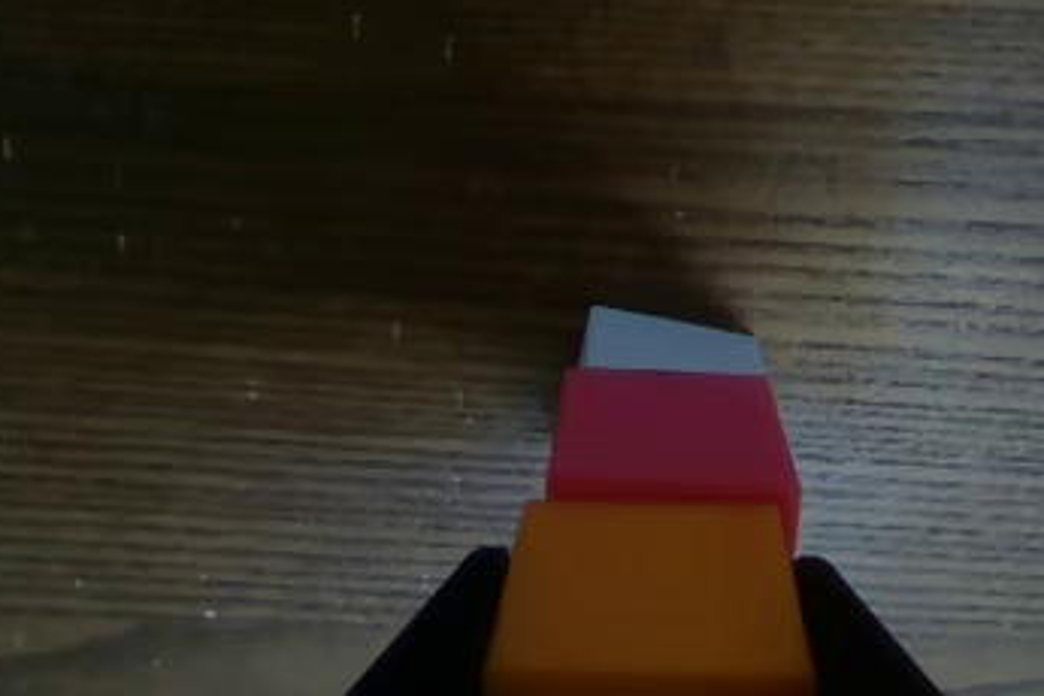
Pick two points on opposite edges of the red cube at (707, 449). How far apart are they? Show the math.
Physical span ≈ 2.7 cm
Edge pixels: (560, 419), (794, 468)
Apparent span = √((794 − 560)² + (468 − 419)²) = 239 px
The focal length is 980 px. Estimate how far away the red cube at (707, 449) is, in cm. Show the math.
Depth = focal length × physical span ÷ apparent span = 980 × 2.7 ÷ 239 = 11.1 cm
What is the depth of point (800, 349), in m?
0.151
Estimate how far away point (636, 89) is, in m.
0.139
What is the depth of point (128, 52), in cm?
13.7
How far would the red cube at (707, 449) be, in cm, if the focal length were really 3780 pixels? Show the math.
Depth = focal length × physical span ÷ apparent span = 3780 × 2.7 ÷ 239 = 42.7 cm
